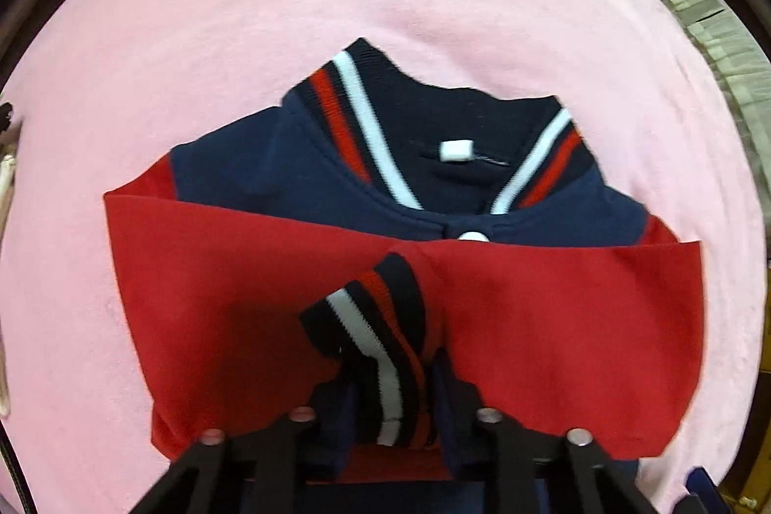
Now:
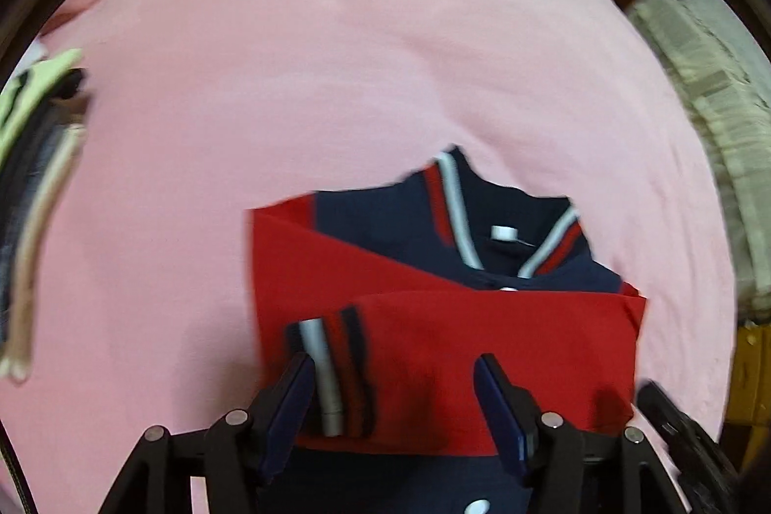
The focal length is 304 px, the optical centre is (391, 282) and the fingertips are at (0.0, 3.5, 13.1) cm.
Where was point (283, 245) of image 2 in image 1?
[139, 229]
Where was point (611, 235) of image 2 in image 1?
[624, 150]
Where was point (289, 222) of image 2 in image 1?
[143, 197]
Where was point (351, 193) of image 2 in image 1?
[211, 137]
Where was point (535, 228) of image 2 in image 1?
[510, 140]
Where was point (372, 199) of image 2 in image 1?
[234, 138]
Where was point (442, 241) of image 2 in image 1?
[355, 175]
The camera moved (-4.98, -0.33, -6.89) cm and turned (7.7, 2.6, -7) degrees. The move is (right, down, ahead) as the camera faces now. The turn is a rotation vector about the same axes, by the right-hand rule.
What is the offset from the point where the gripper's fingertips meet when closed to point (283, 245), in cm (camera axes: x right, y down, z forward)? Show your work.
Same point in image 1: (139, 229)
Lens distortion: too large to triangulate
Estimated depth ≈ 16.2 cm
Right of the camera ≈ -6.1 cm
Down from the camera ≈ -2.1 cm
From the fingertips = (right, down, depth) - fingertips = (-6.1, -2.1, 16.2) - (0.0, 3.5, 13.1) = (-6.1, -5.6, 3.1) cm
Would closing now pinch that exact spot? no
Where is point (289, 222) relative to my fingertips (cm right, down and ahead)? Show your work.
Same point in image 1: (143, 197)
Lens distortion: too large to triangulate
Estimated depth ≈ 16.4 cm
Right of the camera ≈ -5.8 cm
Down from the camera ≈ -3.4 cm
From the fingertips = (right, down, depth) - fingertips = (-5.8, -3.4, 16.4) - (0.0, 3.5, 13.1) = (-5.8, -6.9, 3.3) cm
Would closing now pinch that exact spot? no
